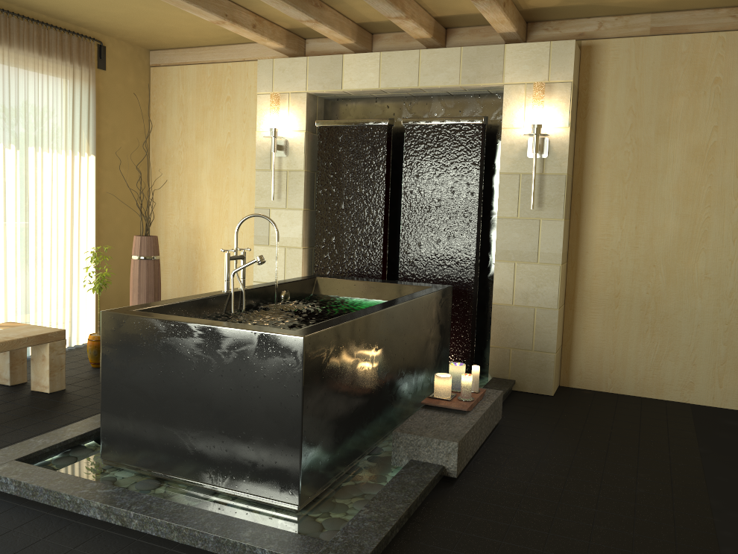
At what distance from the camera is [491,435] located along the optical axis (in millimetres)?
3784

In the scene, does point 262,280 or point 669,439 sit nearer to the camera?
point 669,439

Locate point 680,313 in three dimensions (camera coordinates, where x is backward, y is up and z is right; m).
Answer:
(-4.57, -0.25, 2.15)

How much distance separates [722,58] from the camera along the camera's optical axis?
4.34m

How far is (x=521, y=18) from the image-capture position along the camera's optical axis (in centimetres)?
462

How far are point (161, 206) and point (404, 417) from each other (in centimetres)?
357

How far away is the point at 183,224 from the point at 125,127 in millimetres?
1001

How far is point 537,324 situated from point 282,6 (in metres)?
2.72

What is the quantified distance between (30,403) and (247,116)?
297 cm

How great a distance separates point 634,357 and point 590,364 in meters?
0.30

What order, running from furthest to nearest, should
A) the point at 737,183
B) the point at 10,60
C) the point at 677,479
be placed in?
the point at 10,60 > the point at 737,183 > the point at 677,479

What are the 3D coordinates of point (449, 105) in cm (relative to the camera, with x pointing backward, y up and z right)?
(-506, 132, 62)

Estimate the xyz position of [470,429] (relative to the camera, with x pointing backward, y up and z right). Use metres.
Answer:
(-3.27, -0.75, 0.50)

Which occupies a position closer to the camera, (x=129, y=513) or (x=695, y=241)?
(x=129, y=513)

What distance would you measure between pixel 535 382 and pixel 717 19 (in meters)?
2.71

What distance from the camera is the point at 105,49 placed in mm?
5652

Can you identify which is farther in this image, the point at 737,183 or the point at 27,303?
the point at 27,303

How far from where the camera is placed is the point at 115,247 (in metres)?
5.95

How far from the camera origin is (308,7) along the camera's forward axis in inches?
170

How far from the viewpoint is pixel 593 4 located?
4.36 m

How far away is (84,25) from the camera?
535 centimetres

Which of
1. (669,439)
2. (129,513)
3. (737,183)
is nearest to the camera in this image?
(129,513)

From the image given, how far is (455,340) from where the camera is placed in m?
4.90
